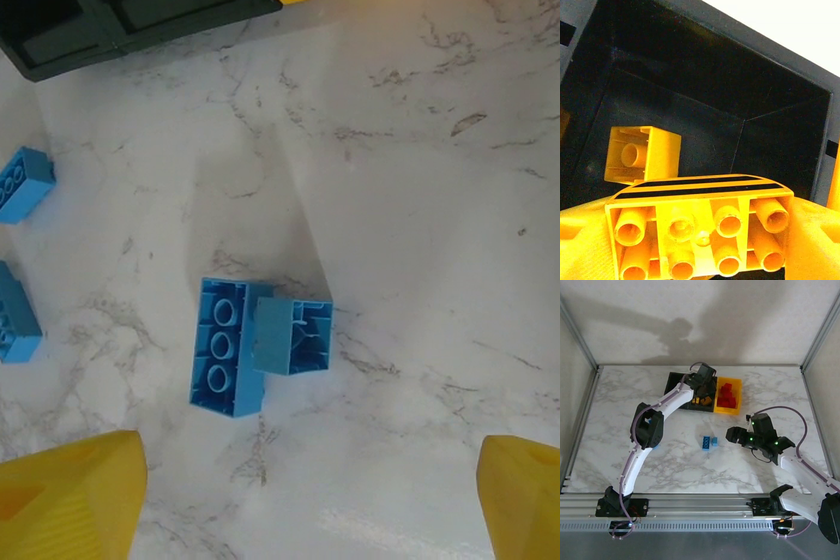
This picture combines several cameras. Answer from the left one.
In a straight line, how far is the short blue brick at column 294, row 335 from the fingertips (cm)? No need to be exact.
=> 12 cm
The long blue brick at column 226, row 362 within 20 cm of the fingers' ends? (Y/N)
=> Y
